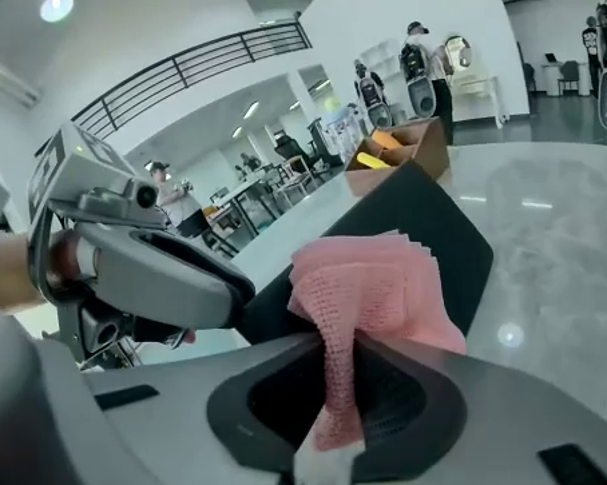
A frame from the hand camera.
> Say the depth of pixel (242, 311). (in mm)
about 104 millimetres
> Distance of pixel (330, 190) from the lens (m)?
about 0.645 metres
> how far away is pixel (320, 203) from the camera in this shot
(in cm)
about 59.9 centimetres
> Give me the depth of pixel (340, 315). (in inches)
about 3.9 inches
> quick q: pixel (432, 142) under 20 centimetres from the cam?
no
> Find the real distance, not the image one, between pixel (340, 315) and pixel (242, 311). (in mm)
about 51 millimetres
